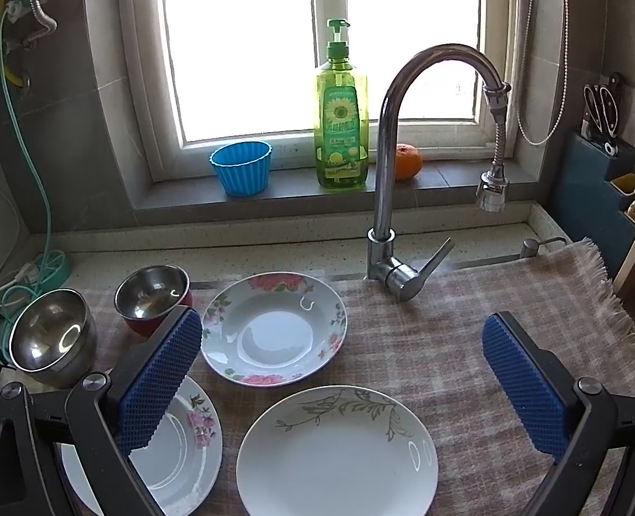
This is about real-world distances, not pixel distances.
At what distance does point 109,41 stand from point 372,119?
21.28 inches

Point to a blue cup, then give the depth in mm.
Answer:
(242, 168), 543 mm

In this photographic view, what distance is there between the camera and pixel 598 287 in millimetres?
384

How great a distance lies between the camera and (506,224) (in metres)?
0.60

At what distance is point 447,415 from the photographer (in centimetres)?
32.0

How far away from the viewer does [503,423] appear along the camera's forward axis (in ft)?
0.97

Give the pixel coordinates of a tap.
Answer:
[385, 182]

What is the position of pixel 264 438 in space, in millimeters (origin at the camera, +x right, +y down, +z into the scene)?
(-54, 181, 303)

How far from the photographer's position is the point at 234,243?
618 mm

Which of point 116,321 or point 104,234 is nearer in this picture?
point 116,321

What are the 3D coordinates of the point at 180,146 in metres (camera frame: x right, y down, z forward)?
(-0.285, -0.220, 0.637)

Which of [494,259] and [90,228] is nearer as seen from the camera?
[494,259]

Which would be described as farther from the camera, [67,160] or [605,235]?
[67,160]

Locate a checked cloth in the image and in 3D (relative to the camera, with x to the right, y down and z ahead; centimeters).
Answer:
(449, 351), at (15.7, 11.7, 38.1)

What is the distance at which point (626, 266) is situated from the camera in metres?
0.34

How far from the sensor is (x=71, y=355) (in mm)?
317

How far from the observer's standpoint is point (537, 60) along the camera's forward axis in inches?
18.34

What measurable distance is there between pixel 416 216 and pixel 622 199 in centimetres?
37.1

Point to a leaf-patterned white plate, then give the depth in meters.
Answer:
(337, 470), 0.286 meters

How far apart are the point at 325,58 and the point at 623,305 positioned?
660 mm

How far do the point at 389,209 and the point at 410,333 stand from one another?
0.518 feet
